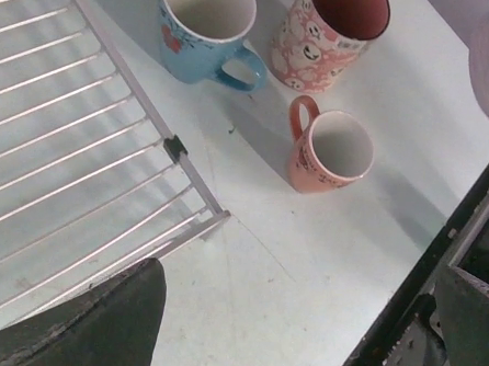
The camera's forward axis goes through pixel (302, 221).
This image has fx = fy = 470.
Find x, y, z, in millimetres, such that the speckled pink mug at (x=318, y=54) is at the fingertip point plus (x, y, z) along the camera axes x right, y down, z forward.
Answer: (17, -181, 310)
